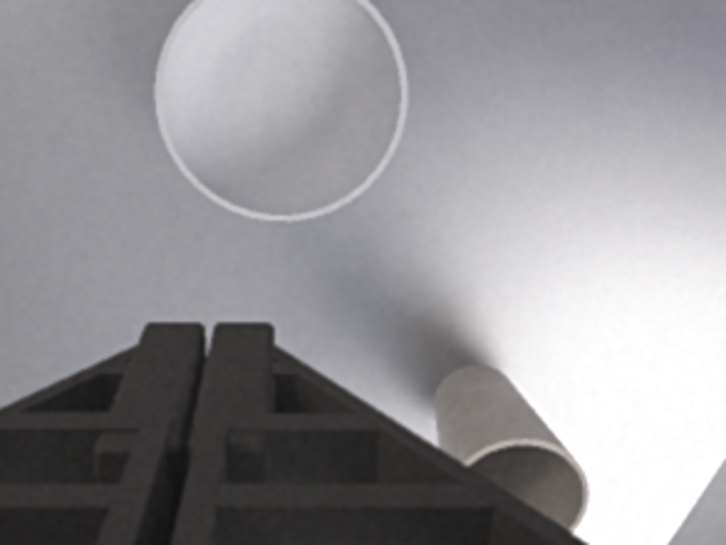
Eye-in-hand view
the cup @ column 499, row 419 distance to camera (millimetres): 358
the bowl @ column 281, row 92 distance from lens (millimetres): 354
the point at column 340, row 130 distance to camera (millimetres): 362
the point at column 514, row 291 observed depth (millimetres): 408
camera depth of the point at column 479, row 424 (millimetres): 359
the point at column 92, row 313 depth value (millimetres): 392
